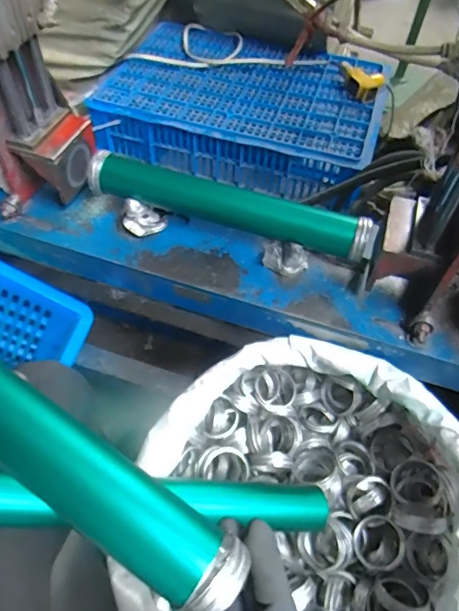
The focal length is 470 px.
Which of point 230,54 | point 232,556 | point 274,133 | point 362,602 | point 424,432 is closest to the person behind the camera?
point 232,556

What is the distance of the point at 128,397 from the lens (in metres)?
0.915

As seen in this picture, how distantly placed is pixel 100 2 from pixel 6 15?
55.1cm

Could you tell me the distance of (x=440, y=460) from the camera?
1.950 feet

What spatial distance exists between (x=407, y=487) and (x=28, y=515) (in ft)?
1.391

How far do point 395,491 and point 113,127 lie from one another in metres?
0.905

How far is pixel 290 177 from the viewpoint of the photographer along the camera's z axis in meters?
1.009

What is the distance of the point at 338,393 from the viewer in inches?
26.38

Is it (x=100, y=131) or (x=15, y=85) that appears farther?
(x=100, y=131)

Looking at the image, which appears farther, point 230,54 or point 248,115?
point 230,54

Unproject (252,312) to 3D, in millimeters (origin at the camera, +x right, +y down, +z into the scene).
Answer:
(29, 9, 590)

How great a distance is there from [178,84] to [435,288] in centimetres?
83.1

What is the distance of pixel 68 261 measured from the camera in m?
0.633

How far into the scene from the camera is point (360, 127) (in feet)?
3.294

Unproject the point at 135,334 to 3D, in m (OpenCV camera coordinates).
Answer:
(-0.221, 0.068, 1.098)

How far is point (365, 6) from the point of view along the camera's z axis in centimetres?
227.6

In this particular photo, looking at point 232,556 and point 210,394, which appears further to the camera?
point 210,394

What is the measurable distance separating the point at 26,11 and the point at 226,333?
60.7cm

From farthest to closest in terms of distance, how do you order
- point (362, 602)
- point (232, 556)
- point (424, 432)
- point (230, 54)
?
point (230, 54), point (424, 432), point (362, 602), point (232, 556)

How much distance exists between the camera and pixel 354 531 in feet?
1.823

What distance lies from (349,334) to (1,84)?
1.598ft

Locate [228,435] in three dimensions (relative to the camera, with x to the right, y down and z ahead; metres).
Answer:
(-0.001, 0.168, 0.598)

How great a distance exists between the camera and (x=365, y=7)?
2278 millimetres
